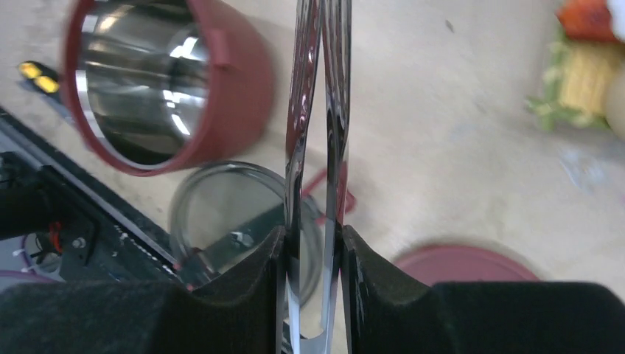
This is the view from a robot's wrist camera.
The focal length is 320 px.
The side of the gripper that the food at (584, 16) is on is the right.
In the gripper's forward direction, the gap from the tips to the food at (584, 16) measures 4.0 in.
